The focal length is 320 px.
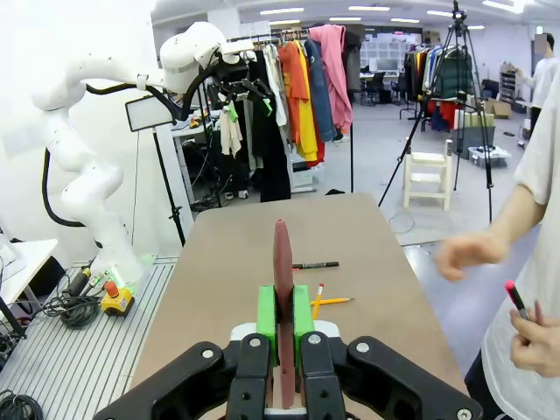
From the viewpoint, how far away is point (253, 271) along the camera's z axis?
775mm

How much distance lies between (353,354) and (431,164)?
279.1 centimetres

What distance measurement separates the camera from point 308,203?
3.449ft

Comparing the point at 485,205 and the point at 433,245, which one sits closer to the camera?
the point at 433,245

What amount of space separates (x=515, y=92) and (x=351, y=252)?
8.444 meters

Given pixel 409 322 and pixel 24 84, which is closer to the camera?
pixel 409 322

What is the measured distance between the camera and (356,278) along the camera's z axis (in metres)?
0.704

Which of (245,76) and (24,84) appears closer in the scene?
(245,76)

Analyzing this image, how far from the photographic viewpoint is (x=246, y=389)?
0.280 feet

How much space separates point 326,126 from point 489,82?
7.163m

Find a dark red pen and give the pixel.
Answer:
(282, 263)

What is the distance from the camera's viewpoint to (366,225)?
34.95 inches

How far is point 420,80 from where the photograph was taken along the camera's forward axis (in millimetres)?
4646

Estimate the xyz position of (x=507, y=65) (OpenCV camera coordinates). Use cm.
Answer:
(570.4, -384.6, 582.5)

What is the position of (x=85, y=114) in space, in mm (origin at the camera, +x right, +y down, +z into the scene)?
(-1077, -576, 1460)

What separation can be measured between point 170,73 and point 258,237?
51.9 centimetres

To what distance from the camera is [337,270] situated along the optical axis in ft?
2.414

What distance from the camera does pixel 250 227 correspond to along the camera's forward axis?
96.1cm
